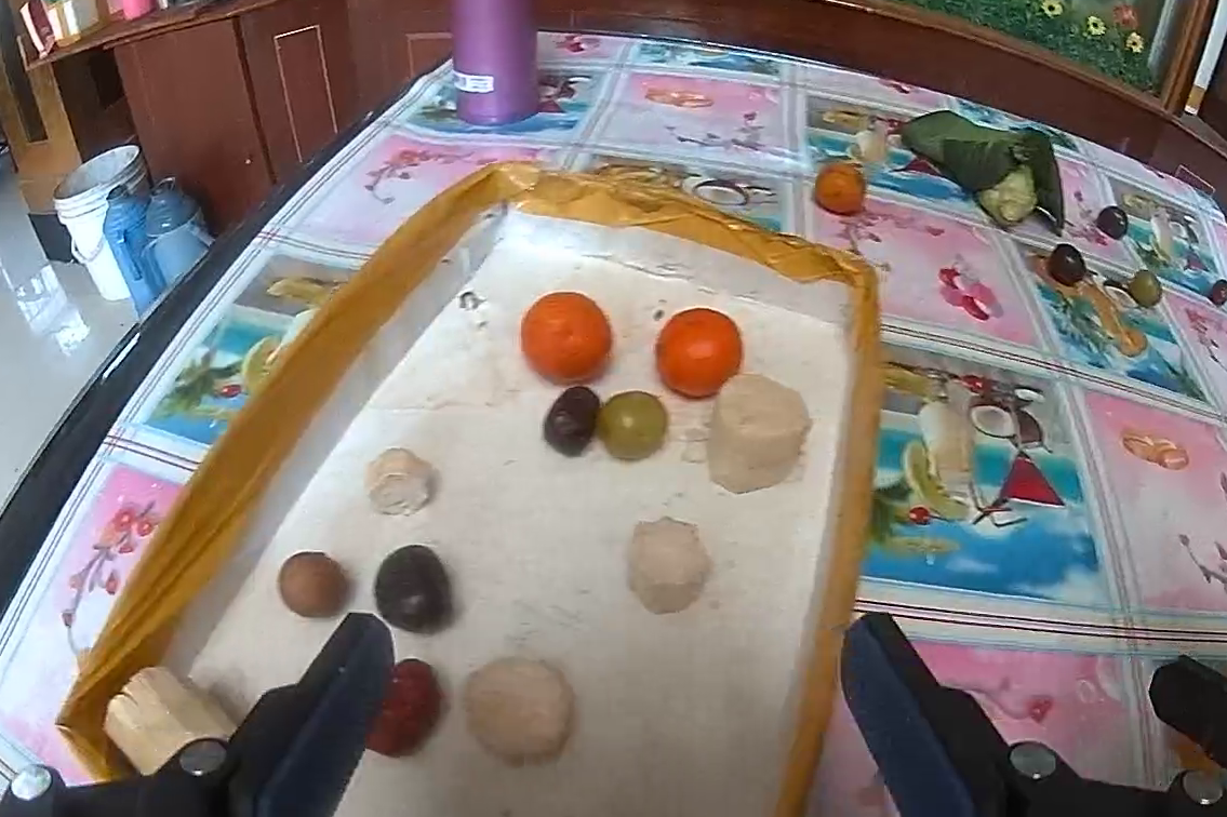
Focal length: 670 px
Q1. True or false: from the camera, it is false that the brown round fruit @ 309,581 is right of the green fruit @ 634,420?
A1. true

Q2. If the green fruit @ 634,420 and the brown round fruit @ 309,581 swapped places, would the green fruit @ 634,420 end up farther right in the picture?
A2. no

